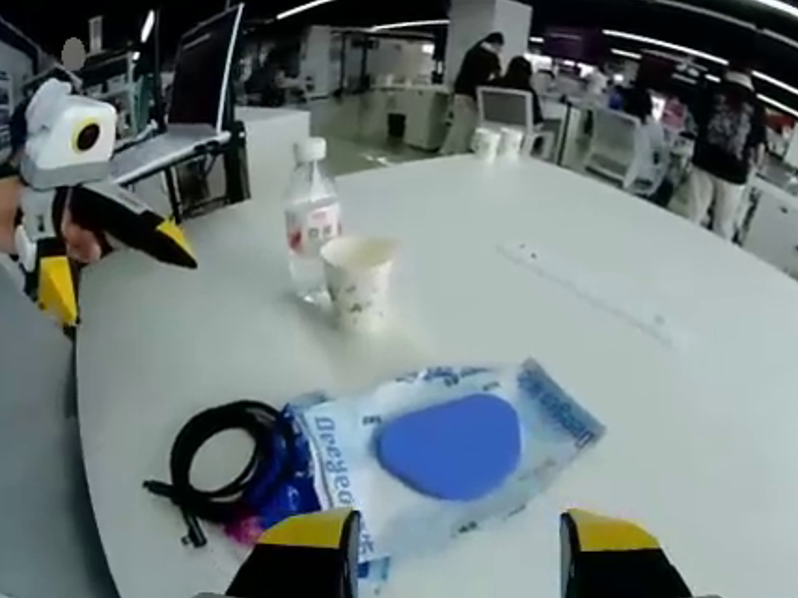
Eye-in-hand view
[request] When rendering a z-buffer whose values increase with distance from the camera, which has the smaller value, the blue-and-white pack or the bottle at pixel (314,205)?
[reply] The blue-and-white pack
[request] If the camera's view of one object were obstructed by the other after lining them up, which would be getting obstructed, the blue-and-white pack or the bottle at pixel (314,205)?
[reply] The bottle
